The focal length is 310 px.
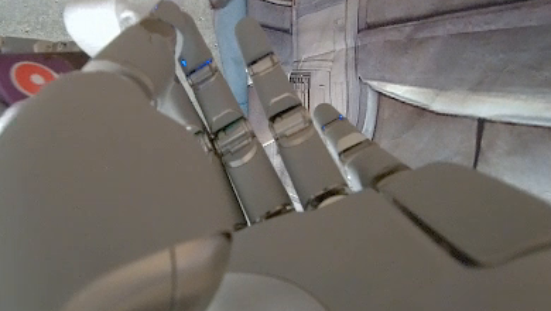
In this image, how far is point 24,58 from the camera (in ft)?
0.381

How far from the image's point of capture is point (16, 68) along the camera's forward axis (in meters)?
0.112

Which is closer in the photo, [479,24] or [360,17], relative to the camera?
[479,24]

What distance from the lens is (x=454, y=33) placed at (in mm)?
438

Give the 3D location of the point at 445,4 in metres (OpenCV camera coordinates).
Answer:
(0.215, -0.181, 0.442)

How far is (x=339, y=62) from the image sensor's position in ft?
1.921

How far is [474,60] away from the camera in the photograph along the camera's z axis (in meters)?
0.423

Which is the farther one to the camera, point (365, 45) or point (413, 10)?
point (365, 45)

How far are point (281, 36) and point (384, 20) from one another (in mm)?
278

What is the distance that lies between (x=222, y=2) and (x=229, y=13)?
33mm

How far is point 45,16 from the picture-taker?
1.772ft

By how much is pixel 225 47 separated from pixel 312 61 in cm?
25.0

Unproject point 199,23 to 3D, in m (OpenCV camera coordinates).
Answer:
(-0.193, -0.306, 0.757)

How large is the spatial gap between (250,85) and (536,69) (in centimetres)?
53.1

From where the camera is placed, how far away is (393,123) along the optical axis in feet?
1.733

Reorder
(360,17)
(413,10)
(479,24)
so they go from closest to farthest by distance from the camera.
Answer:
(479,24)
(413,10)
(360,17)

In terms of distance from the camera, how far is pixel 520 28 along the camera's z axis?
1.261 ft

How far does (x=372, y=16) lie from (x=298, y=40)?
193 mm

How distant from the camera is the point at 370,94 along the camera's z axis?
1.815ft

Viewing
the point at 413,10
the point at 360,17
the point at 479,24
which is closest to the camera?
the point at 479,24

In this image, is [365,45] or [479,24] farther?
[365,45]

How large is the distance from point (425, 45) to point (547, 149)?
7.03 inches

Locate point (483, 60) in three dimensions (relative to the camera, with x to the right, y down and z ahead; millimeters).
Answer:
(240, -105, 413)
